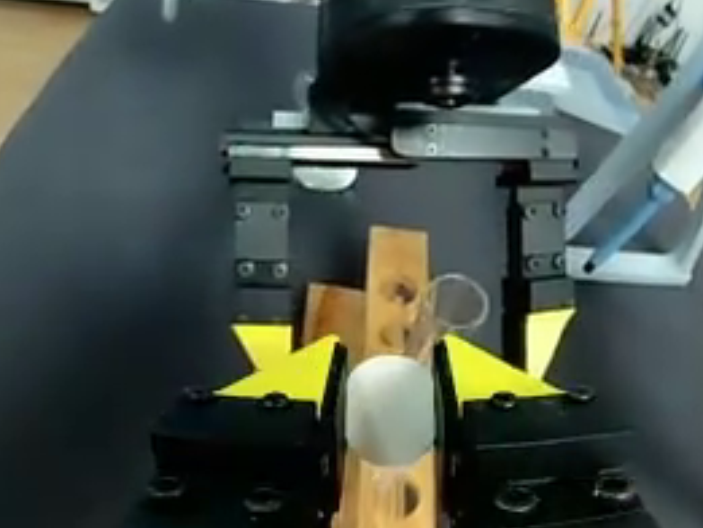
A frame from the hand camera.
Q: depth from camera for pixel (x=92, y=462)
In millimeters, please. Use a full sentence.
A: From where the picture was taken, pixel (x=92, y=462) is about 312 mm away.
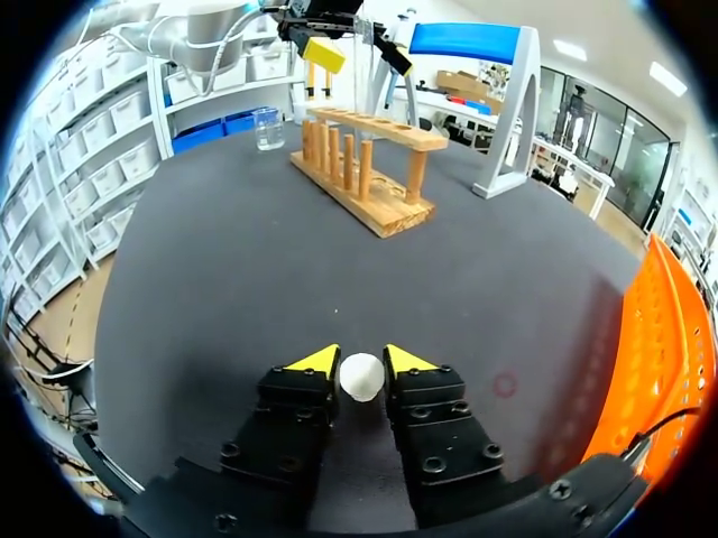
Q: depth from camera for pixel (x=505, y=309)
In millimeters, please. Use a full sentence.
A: From where the picture was taken, pixel (x=505, y=309) is about 153 mm away.
